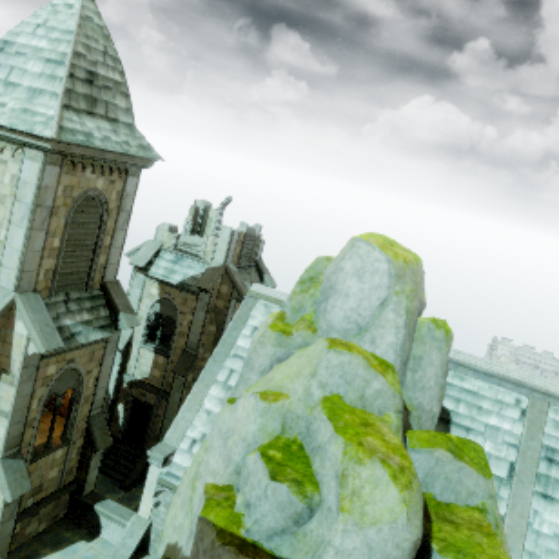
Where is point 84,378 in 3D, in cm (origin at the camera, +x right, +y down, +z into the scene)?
(-698, 344, 2128)

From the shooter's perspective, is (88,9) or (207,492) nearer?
(207,492)

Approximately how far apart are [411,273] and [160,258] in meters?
21.1

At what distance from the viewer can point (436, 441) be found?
12054 millimetres

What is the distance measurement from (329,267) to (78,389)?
451 inches

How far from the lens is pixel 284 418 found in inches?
455

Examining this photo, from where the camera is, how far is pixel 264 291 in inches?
1009

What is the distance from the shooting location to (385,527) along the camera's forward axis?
950cm

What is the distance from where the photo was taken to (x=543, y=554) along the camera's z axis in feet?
63.5

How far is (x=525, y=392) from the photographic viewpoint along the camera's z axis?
72.5ft

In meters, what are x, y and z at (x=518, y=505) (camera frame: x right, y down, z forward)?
(7.93, 7.40, 19.99)

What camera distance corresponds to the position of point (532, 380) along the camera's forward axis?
22.3 metres

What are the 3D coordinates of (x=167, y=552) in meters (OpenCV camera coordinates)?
(-2.32, 5.60, 12.67)

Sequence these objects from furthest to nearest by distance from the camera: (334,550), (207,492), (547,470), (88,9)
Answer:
(547,470), (88,9), (207,492), (334,550)

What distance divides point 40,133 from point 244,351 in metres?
11.8

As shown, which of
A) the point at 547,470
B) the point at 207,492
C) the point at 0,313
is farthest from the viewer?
the point at 547,470

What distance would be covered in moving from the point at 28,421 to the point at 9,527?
130 inches

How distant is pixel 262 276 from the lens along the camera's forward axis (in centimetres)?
3536

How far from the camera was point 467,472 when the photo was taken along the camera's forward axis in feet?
39.0

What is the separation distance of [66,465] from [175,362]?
10.8m

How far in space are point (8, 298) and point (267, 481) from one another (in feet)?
37.2

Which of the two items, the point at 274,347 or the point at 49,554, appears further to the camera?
the point at 49,554

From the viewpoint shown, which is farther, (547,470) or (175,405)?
(175,405)
